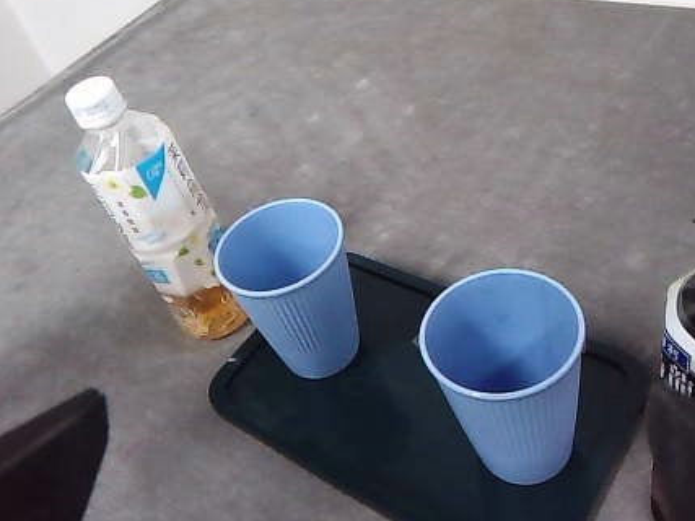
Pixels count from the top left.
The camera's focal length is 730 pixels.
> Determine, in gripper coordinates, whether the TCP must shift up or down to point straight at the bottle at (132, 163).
down
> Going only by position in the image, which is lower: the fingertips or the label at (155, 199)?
The fingertips
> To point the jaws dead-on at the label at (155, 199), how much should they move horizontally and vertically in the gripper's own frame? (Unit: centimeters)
left 13; down 7
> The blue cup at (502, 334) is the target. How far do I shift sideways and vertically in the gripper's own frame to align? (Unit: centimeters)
right 7; down 13
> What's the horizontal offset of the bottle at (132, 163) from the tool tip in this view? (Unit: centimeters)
left 14
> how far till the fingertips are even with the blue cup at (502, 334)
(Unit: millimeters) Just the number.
254
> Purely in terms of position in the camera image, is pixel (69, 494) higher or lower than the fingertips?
Lower
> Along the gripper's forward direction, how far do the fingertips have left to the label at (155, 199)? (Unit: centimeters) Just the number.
32
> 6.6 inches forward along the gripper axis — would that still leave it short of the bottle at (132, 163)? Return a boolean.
True
